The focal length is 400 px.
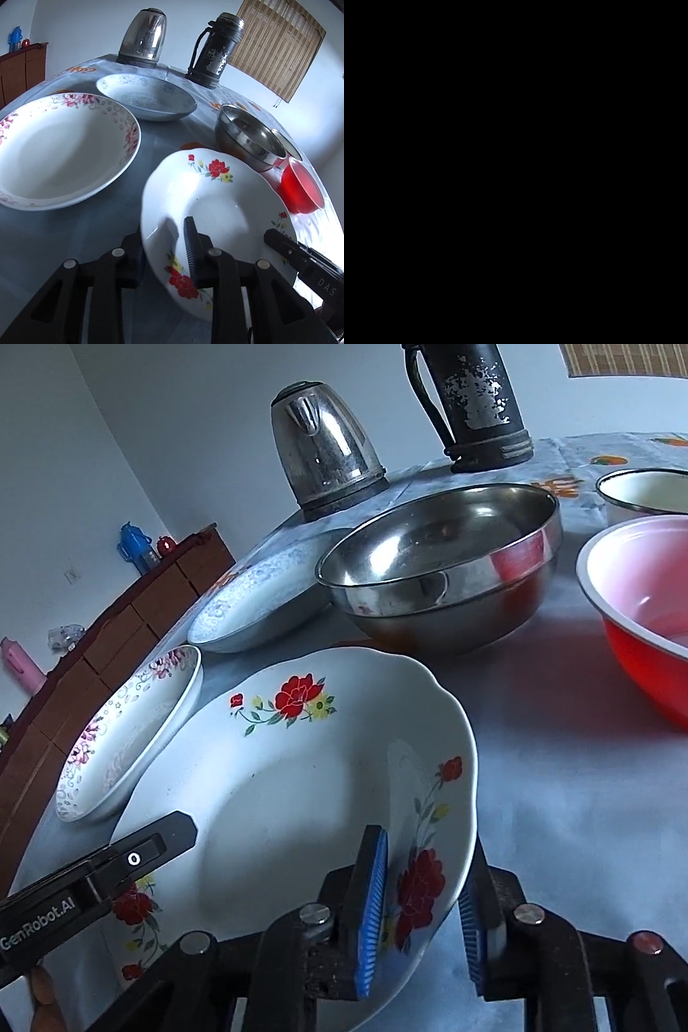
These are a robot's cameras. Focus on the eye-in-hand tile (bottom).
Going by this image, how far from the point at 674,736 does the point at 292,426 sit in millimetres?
650

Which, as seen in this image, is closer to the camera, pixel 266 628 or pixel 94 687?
pixel 266 628

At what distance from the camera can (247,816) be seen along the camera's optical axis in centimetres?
17.3

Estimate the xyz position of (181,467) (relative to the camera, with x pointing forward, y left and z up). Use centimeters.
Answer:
(210.4, 109.5, 141.7)

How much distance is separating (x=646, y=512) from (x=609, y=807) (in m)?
0.154

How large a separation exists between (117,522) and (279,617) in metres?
2.643

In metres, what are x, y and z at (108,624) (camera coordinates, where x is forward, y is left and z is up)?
(1.738, 1.204, 0.348)

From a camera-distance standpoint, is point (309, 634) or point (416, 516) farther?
point (309, 634)

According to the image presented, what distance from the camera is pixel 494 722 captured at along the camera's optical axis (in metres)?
0.151

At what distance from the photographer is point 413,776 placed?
0.133 meters

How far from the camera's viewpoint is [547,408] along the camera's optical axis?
1225mm

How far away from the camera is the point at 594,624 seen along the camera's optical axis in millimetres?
166

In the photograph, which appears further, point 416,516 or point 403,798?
point 416,516

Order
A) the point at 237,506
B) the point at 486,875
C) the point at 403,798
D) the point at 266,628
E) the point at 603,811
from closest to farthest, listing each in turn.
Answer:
the point at 486,875 → the point at 603,811 → the point at 403,798 → the point at 266,628 → the point at 237,506

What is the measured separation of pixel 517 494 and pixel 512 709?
0.124 m

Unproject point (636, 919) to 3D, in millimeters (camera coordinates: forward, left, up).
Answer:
(73, -79, -63)

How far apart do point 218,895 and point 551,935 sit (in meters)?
0.137

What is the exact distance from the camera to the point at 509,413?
1.393ft

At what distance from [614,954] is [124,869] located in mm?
157

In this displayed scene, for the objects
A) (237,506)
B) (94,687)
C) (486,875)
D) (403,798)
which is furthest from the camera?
(237,506)

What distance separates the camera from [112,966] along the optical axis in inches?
4.45

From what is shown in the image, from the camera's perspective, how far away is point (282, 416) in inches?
20.88

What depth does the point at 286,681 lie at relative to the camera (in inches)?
7.88
